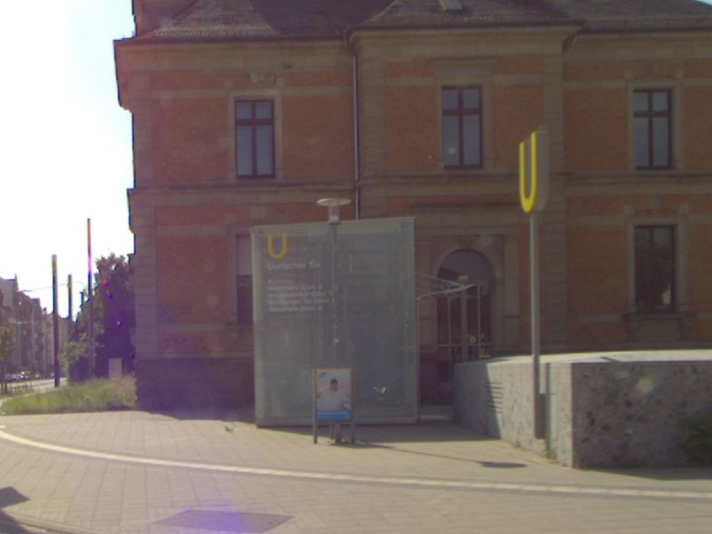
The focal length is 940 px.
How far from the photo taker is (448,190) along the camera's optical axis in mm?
29924

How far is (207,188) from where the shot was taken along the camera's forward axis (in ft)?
95.0

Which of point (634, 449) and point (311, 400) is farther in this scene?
point (311, 400)

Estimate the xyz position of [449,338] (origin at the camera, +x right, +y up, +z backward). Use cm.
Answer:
(271, -212, -2973)

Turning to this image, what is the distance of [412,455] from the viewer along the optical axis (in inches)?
578

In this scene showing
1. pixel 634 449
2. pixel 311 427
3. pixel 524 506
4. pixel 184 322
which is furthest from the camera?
pixel 184 322

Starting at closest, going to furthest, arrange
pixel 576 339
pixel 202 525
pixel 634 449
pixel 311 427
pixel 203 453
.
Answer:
pixel 202 525 < pixel 634 449 < pixel 203 453 < pixel 311 427 < pixel 576 339

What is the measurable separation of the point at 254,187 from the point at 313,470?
1705cm

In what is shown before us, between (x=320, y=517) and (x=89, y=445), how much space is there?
8.39 m

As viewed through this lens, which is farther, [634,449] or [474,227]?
[474,227]

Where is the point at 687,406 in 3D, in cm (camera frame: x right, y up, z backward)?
(410, -176, -1308)

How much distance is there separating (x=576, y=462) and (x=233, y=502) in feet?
15.5

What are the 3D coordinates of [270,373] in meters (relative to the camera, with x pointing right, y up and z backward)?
(-1.82, -2.16, -20.17)

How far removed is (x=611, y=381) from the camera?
13052mm

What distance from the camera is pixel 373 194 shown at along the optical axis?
29.4m

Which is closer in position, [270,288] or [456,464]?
[456,464]

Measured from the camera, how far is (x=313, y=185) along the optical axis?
2970 cm

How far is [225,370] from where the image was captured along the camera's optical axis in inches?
1127

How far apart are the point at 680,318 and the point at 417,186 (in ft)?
29.6

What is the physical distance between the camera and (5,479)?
12535 millimetres

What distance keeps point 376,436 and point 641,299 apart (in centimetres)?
2033

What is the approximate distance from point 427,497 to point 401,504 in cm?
50

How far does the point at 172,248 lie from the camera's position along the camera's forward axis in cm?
2867
